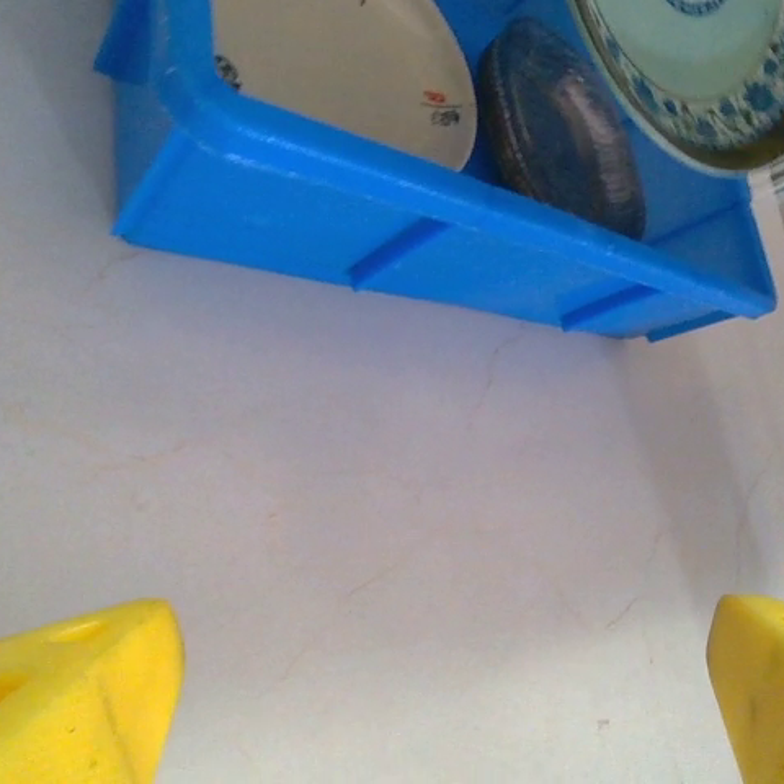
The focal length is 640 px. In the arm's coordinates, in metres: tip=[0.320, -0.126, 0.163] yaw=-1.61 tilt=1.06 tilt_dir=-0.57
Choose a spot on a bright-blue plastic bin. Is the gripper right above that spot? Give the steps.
Bright-blue plastic bin: pixel (227, 178)
Where the gripper would land: (124, 648)
Gap right in the image ≈ -0.014 m (measured parallel to the ground, though from here the point appears right of the landing spot)
Gap up in the image ≈ 0.129 m
Image right, in the arm's axes = (cos(yaw), sin(yaw)) = (cos(-1.61), sin(-1.61)) = (-0.039, -0.999)
Image up, in the arm's axes = (-sin(yaw), cos(yaw)) = (0.999, -0.039)
Move = gap right · image right + gap up · image up = -0.014 · (-0.039, -0.999) + 0.129 · (0.999, -0.039) = (0.129, 0.009) m
New position = tip + move = (0.320, -0.126) + (0.129, 0.009) = (0.449, -0.117) m
Length of the move = √(0.129² + 0.009²) = 0.129 m
Lined up (within 0.02 m)? 0.129 ≥ 0.02, so no
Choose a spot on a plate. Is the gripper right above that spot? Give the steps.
Plate: pixel (376, 69)
Where the gripper would land: (124, 648)
Gap right in the image ≈ 0.060 m
Gap up in the image ≈ 0.262 m
Image right, in the arm's axes = (cos(yaw), sin(yaw)) = (cos(-1.61), sin(-1.61)) = (-0.039, -0.999)
Image up, in the arm's axes = (-sin(yaw), cos(yaw)) = (0.999, -0.039)
Move = gap right · image right + gap up · image up = 0.060 · (-0.039, -0.999) + 0.262 · (0.999, -0.039) = (0.259, -0.070) m
New position = tip + move = (0.320, -0.126) + (0.259, -0.070) = (0.579, -0.196) m
Length of the move = √(0.259² + (-0.070)²) = 0.268 m
Lined up (within 0.02 m)? 0.268 ≥ 0.02, so no
